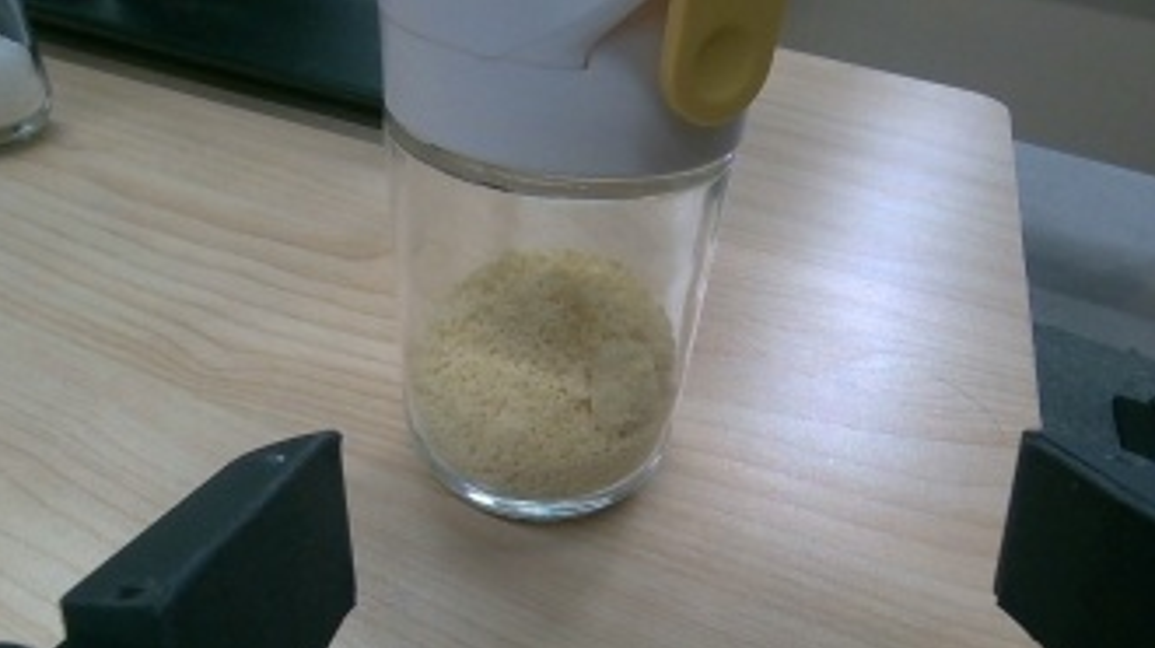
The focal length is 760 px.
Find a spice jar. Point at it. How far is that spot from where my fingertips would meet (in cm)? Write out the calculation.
Where the fingertips would meet: pixel (670, 474), depth ≈ 11.2 cm
Spice jar: pixel (558, 173), depth ≈ 10.8 cm
Forward = object depth - fingertip depth = 10.8 - 11.2 = -0.4 cm
Right of the fingertips ≈ -1.6 cm
Down from the fingertips ≈ -4.3 cm
Straight-line distance = √(forward² + right² + down²) = √((-0.4)² + (-1.6)² + (-4.3)²) = 4.6 cm
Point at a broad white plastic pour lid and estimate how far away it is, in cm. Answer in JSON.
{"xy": [523, 75], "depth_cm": 9.9}
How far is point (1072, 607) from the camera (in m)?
0.08
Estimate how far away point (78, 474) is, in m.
0.16
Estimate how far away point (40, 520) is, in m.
0.15
